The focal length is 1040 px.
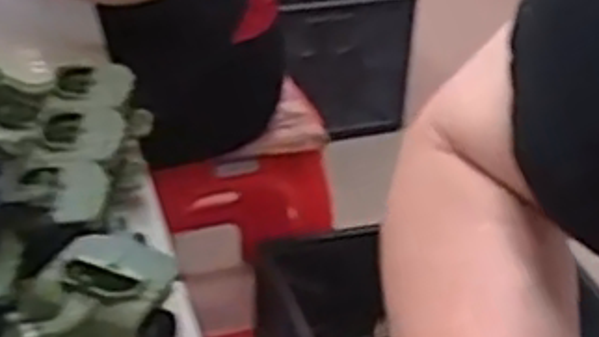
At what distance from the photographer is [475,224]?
0.339m

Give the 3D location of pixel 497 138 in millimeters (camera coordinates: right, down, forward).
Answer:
(66, -10, 342)

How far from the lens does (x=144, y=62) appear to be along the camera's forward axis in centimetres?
115.9

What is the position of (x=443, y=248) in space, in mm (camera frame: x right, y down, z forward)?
(47, 26, 340)

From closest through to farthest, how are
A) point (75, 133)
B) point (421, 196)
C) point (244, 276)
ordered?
point (421, 196) < point (75, 133) < point (244, 276)

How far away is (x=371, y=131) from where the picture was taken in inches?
89.17

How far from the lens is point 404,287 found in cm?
34.1

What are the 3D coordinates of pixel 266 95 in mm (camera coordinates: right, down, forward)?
(-42, -95, 1390)

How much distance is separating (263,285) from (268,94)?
0.884ft

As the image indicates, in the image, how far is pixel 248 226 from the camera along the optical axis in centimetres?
186.2

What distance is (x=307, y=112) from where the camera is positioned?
141.5 centimetres

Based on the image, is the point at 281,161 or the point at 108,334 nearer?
the point at 108,334

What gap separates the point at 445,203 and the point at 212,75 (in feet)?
3.064

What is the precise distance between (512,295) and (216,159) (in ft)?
3.408

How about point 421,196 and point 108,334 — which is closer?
point 421,196

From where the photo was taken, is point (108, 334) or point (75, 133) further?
point (75, 133)

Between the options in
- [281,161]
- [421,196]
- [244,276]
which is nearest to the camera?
[421,196]

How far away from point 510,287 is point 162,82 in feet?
3.007

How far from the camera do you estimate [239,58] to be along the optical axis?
1.289 metres

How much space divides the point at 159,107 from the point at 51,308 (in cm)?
57.9

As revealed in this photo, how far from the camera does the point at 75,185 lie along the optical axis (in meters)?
0.751

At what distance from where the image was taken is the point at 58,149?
2.614 feet

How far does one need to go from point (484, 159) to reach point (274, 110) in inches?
41.82
